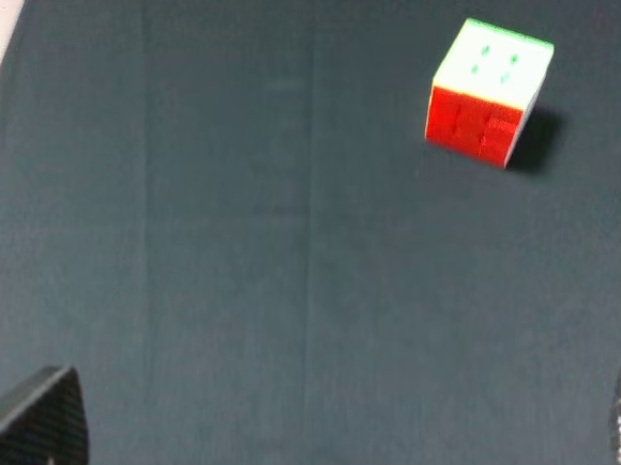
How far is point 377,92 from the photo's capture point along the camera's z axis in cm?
48.0

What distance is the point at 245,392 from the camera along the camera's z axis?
371 millimetres

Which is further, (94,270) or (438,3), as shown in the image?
(438,3)

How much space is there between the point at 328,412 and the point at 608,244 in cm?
20.5

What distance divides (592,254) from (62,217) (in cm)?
34.1

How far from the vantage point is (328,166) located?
1.470 feet

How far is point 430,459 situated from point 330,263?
0.425 ft

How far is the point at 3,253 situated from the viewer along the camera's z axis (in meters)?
0.424

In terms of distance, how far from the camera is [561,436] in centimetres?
35.2

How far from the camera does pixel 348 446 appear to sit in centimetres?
35.4

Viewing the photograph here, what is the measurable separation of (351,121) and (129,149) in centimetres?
15.9

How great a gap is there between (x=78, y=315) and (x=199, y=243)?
3.34 inches

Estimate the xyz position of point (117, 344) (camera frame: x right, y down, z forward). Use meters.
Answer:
(-0.115, 0.067, 0.389)

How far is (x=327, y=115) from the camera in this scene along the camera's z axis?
18.51 inches

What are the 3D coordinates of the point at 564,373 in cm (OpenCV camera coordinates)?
(14.4, 8.0, 37.0)

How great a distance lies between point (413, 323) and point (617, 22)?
30.1 centimetres

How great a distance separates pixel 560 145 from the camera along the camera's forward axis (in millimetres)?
448

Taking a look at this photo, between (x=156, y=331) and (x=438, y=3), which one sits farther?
(x=438, y=3)

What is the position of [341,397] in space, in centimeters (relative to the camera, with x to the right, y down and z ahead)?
(1.7, 9.3, 36.8)

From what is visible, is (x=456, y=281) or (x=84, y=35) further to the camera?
(x=84, y=35)

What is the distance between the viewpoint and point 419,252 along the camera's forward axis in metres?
0.411
